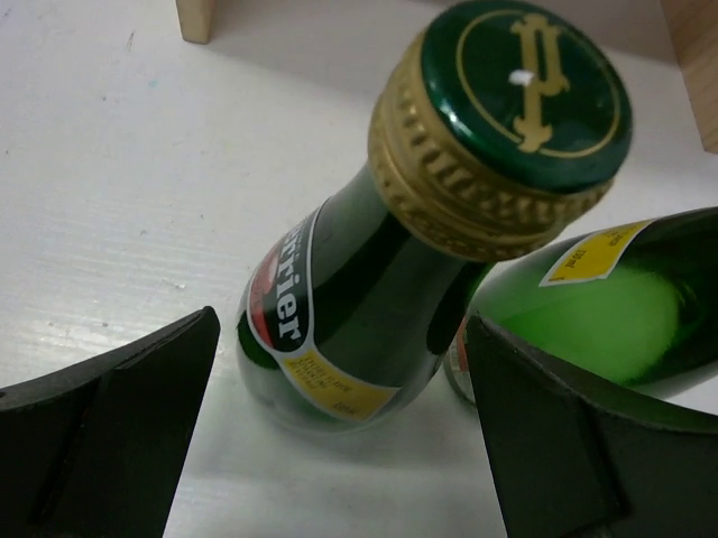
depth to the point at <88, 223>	8.4 in
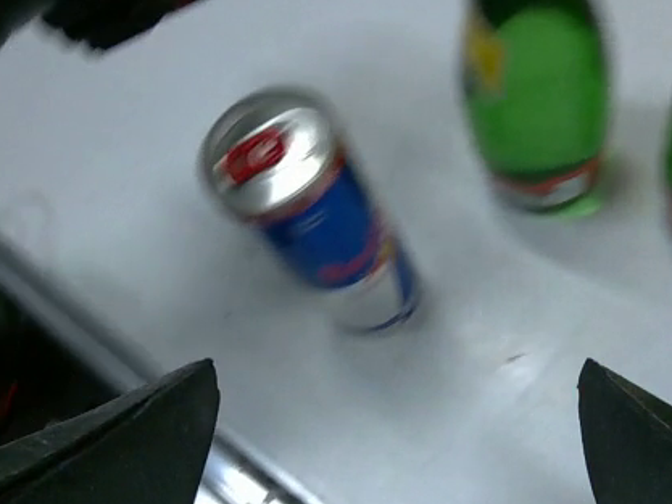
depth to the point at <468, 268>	12.9 in
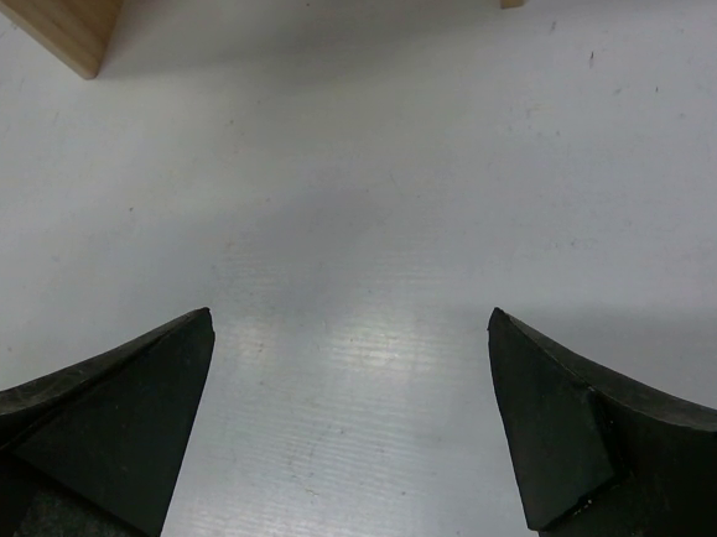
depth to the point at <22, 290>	15.5 in
